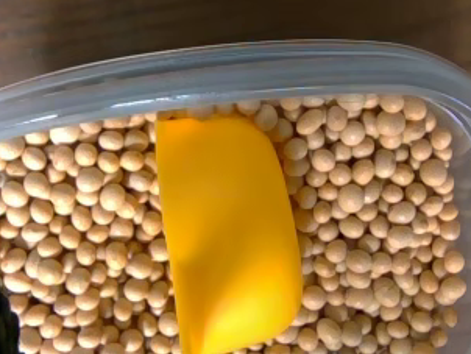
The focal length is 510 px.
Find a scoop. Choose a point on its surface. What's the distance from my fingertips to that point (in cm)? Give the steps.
Where the fingertips would meet: at (248, 312), depth ≈ 9.5 cm
Scoop: at (225, 198), depth ≈ 12.9 cm
Ahead = object depth − fingertip depth = 12.9 − 9.5 = 3.4 cm
Right of the fingertips ≈ -0.6 cm
Down from the fingertips ≈ -1.6 cm
Total distance = √(ahead² + right² + down²) = √(3.4² + (-0.6)² + (-1.6)²) = 3.8 cm
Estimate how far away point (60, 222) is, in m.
0.14
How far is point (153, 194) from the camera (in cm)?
13.9
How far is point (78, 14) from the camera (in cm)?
17.7
